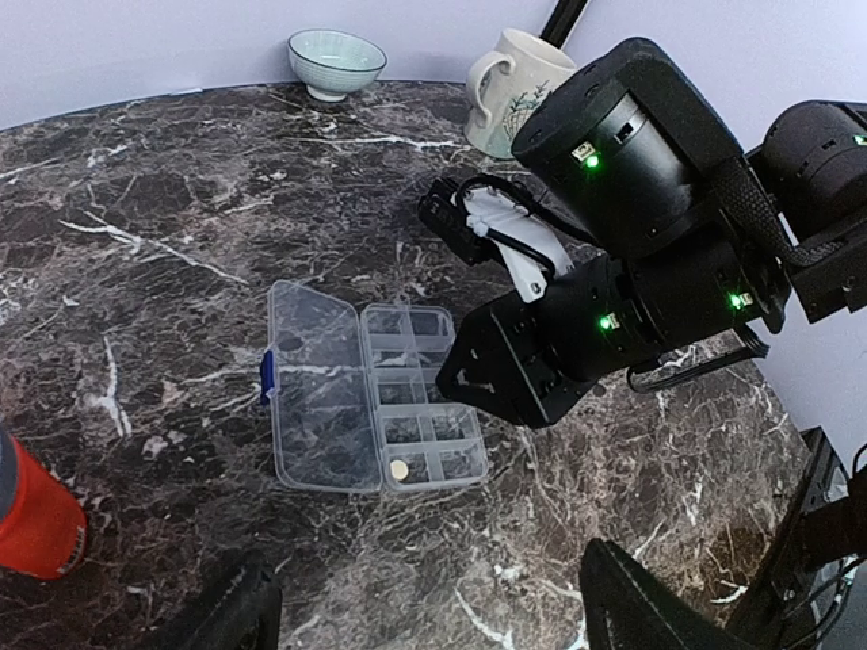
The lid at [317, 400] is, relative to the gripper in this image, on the left.
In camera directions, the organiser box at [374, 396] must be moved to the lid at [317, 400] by 34 mm left, 1 mm down and 16 mm back.
